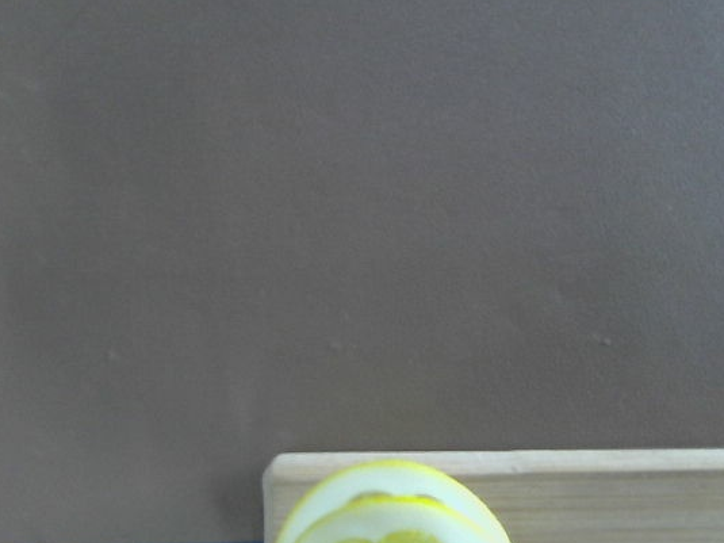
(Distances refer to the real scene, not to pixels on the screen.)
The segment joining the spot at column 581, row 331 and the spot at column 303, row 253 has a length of 8.2 centimeters.
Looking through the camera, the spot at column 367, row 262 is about 18.3 centimeters away.
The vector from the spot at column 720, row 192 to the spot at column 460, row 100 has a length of 7.8 centimeters.
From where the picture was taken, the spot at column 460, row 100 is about 18.5 centimeters away.
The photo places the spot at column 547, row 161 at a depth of 18.3 centimeters.
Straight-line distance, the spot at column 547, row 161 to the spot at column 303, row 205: 7.2 centimeters.
